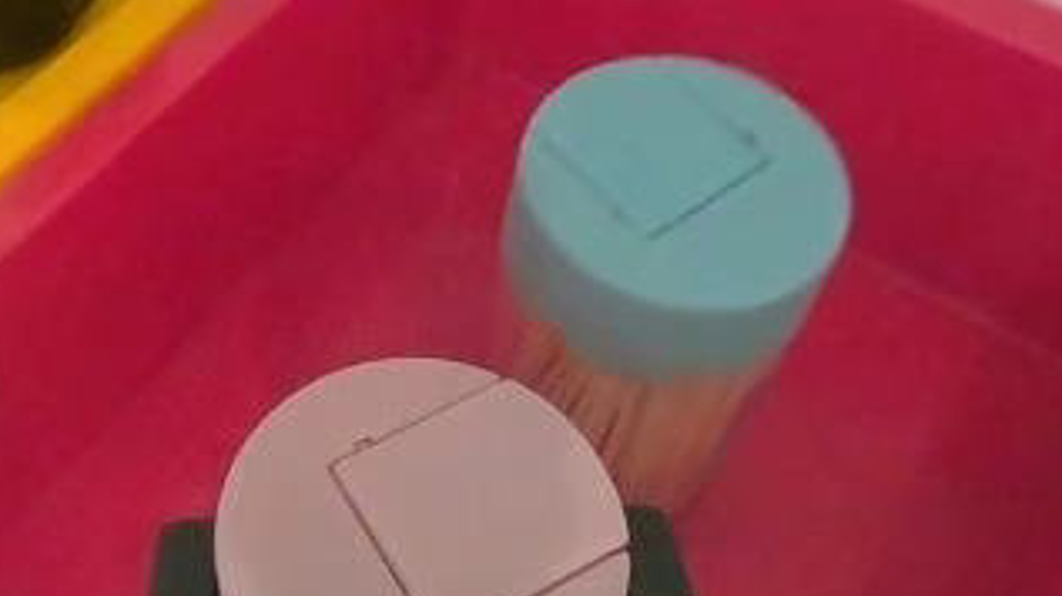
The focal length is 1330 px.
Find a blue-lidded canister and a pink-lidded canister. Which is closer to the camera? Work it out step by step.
Blue-lidded canister: pixel (678, 212), depth ≈ 19.2 cm
Pink-lidded canister: pixel (420, 550), depth ≈ 15.7 cm
Comparison: 15.7 < 19.2
Answer: pink-lidded canister
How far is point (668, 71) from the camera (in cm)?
20.9
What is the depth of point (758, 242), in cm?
18.9
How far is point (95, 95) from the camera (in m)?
0.222
